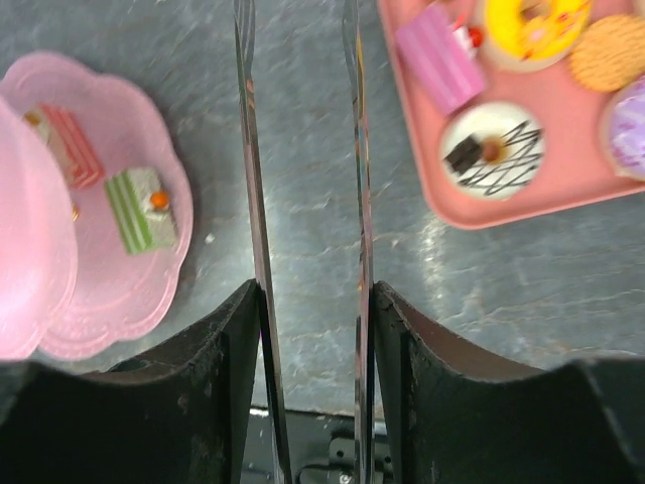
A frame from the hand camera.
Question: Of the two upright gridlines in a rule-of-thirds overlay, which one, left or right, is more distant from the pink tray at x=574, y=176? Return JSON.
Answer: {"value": "left"}

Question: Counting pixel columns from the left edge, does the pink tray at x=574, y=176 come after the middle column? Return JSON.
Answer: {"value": "yes"}

